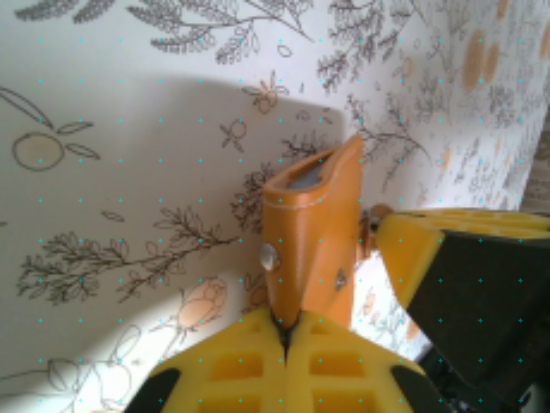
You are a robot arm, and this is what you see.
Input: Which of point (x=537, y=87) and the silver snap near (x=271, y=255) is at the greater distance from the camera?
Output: Point (x=537, y=87)
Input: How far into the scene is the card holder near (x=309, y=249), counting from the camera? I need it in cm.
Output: 8.1 cm
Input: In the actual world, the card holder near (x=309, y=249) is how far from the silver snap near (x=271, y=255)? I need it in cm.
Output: 1.0 cm
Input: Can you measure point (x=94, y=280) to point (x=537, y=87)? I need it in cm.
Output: 49.4 cm
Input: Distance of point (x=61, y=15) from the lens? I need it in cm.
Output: 6.6 cm
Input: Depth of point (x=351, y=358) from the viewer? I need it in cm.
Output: 6.9 cm
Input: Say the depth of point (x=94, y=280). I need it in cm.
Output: 8.4 cm
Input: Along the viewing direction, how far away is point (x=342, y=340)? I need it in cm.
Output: 7.2 cm
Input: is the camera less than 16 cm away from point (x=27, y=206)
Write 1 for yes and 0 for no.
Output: 1
